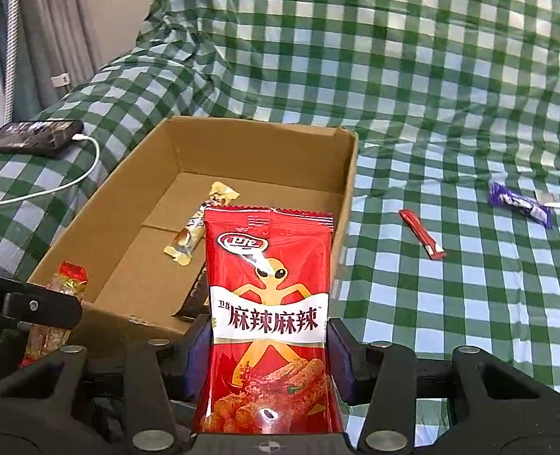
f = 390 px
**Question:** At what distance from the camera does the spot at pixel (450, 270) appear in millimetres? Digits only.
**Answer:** 477

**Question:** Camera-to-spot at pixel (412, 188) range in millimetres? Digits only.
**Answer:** 603

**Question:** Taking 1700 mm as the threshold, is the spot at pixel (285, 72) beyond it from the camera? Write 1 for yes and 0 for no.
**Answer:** 0

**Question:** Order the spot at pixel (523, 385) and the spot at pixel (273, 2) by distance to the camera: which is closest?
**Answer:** spot at pixel (523, 385)

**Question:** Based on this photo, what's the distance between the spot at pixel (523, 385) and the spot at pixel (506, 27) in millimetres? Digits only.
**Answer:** 766

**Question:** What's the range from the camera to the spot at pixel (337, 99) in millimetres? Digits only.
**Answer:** 745

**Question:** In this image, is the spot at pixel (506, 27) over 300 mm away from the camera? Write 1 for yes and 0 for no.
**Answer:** 1

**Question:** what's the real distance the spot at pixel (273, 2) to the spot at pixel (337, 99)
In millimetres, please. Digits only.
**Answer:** 236

